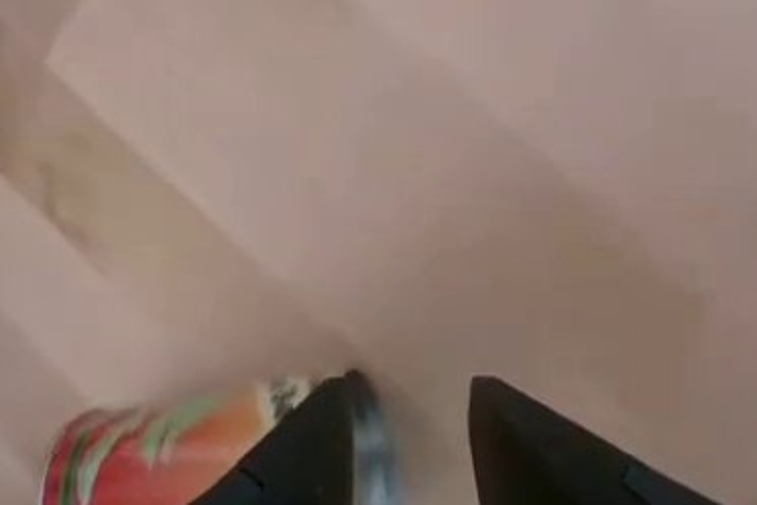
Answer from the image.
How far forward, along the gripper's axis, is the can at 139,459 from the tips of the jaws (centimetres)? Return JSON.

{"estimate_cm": 7.3}

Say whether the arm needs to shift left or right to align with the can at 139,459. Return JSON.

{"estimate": "left"}

